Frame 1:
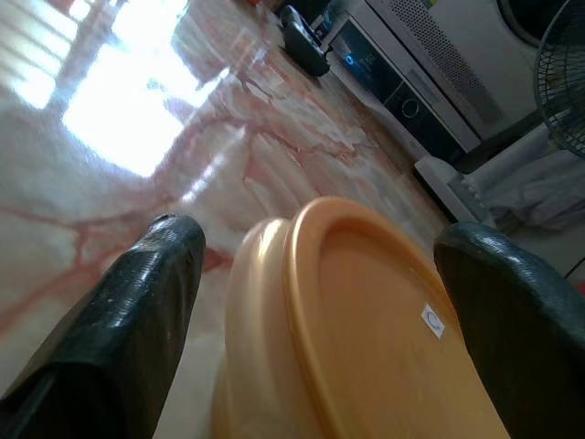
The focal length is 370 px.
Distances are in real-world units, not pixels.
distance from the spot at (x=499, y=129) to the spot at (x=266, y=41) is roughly 75.6 cm
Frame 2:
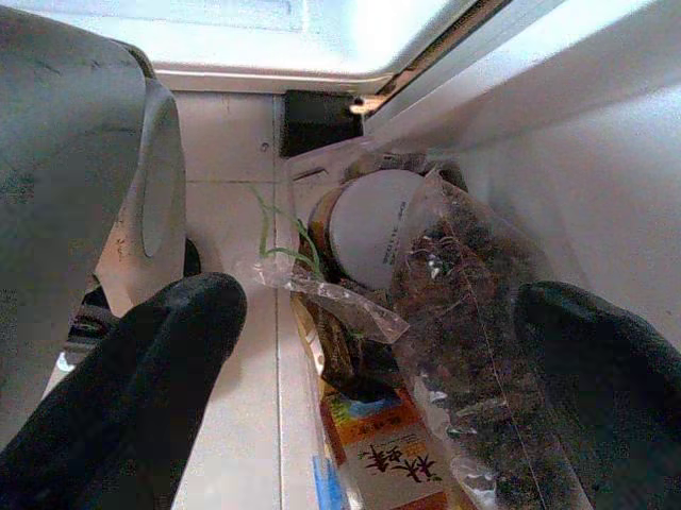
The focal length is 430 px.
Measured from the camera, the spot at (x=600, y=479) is 7.2 cm away.
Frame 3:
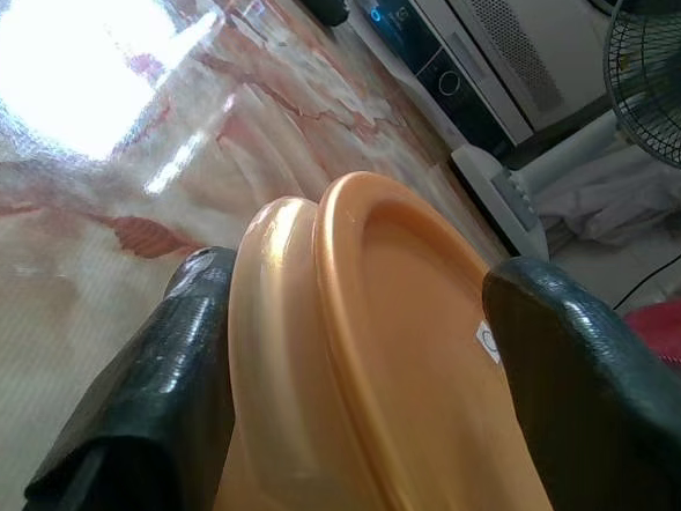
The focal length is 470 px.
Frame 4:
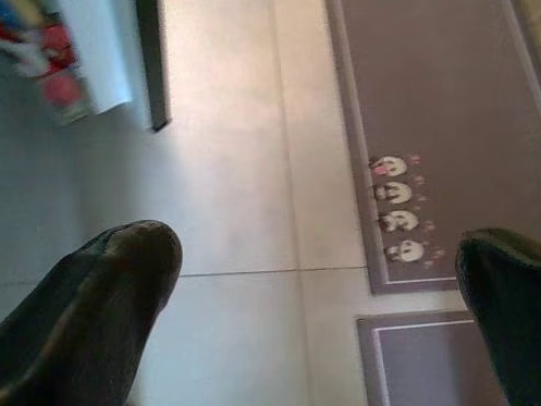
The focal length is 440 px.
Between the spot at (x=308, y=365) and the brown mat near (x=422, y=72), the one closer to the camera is the spot at (x=308, y=365).
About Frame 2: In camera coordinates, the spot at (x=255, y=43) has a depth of 40.7 cm.
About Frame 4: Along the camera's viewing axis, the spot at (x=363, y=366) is 65.6 cm out.
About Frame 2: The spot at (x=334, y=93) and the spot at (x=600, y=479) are 44.4 cm apart.
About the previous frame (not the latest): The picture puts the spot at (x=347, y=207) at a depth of 10.3 cm.
